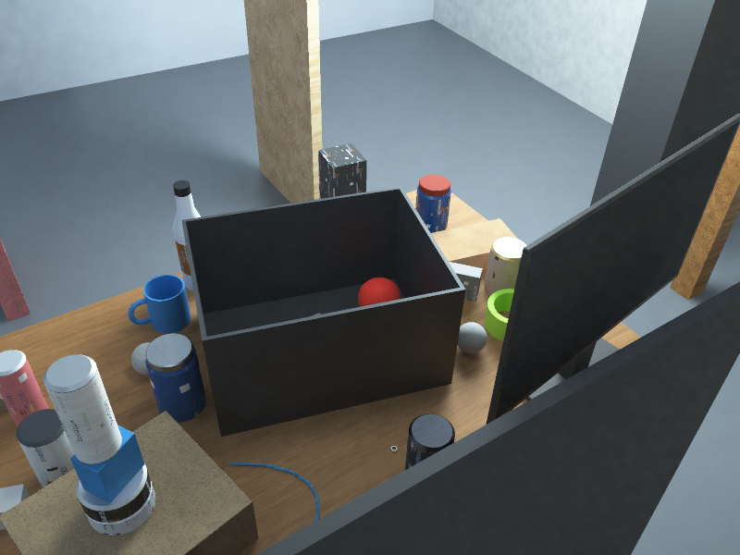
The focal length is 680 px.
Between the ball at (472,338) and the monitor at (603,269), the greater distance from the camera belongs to the ball.
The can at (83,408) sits 0.72 metres from the camera.
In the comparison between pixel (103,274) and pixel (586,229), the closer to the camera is pixel (586,229).
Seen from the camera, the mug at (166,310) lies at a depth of 1.23 metres.
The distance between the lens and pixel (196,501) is 0.90 metres.
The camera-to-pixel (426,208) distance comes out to 1.48 metres.
